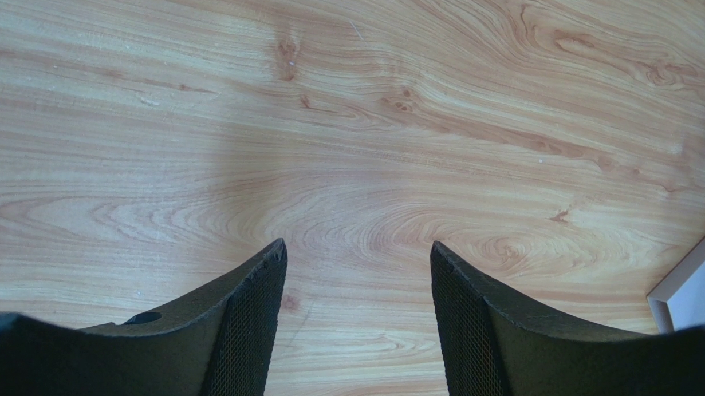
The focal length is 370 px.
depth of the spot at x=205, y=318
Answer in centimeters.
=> About 7.5 cm
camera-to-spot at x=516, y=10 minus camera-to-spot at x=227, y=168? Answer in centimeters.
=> About 6.3 cm
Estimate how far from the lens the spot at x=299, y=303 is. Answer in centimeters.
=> About 27.0 cm
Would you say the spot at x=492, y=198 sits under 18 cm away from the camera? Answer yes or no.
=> No
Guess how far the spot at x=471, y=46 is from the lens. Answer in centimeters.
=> About 29.6 cm
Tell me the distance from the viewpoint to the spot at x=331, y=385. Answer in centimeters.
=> About 28.5 cm
